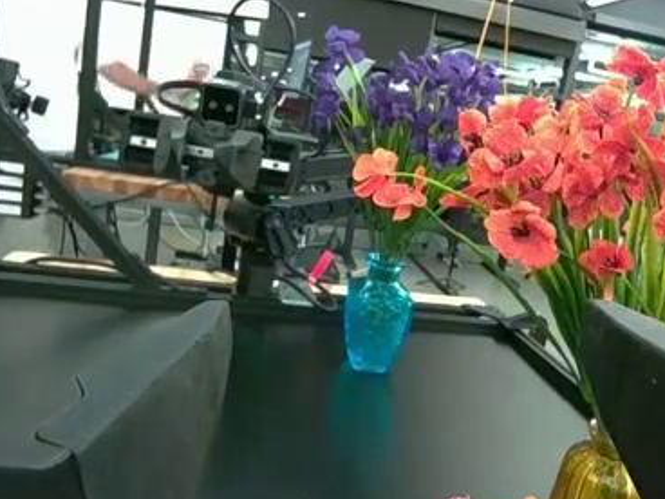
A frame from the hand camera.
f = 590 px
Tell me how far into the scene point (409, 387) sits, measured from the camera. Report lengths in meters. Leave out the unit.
0.637
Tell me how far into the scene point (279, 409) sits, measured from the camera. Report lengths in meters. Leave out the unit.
0.547
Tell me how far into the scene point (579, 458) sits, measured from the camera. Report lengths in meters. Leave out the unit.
0.318
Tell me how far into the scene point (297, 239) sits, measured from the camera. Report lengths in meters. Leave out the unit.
0.795
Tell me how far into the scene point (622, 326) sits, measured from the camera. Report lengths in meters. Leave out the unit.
0.090
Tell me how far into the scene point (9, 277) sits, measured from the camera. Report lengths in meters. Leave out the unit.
0.749
